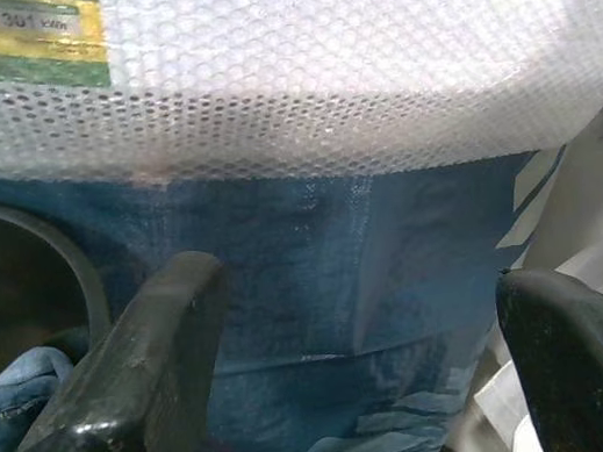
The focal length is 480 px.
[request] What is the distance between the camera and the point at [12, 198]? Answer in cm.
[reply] 28.0
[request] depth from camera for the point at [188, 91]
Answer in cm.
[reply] 25.6
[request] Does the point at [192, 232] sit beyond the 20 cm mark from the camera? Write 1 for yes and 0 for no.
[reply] 1
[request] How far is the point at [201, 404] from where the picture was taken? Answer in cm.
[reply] 8.0
